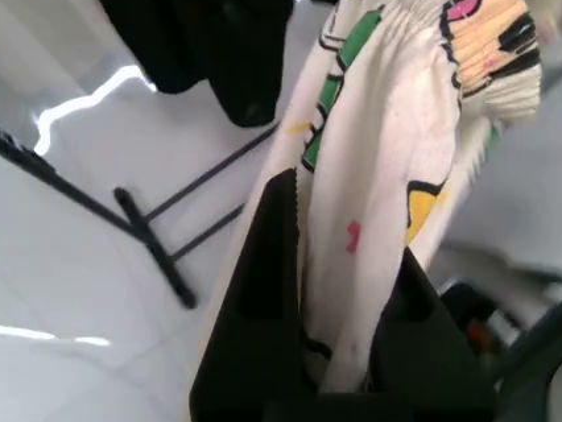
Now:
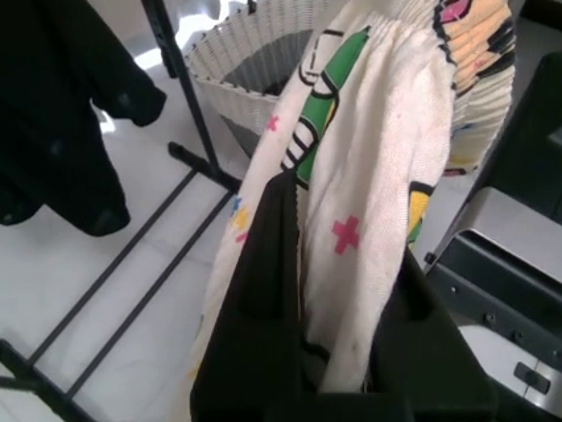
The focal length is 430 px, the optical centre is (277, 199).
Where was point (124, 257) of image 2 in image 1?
[248, 153]
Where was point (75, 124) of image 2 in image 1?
[274, 1]
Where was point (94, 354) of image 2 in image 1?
[201, 231]
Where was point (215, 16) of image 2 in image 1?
out of view
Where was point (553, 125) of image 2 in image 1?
out of view
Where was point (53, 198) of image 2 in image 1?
[222, 72]
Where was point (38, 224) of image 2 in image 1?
[178, 98]
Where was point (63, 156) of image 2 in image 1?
[250, 31]
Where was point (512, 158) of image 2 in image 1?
out of view
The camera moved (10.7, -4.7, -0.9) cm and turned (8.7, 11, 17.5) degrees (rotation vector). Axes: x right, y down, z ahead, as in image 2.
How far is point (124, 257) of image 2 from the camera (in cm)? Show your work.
Same point in image 1: (248, 153)
Lens distortion: small
Without the rotation = (248, 153) rotated by (-8.7, -11, -17.5) degrees = (161, 241)
Disparity in x = 161 − 124 = 37 px
Pixels from centre = 161 − 277 = -116 px
Depth = (focal length × move right − pixels from centre × move ahead) / disparity = (430 × 10.7 − (-116) × (-0.9)) / 37 = (4601 − 104.4) / 37 = 4496.6 / 37 = 121.5 cm
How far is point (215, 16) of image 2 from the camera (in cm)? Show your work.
Same point in image 1: out of view, so can't triangulate
Estimated depth ≈ 175.8 cm
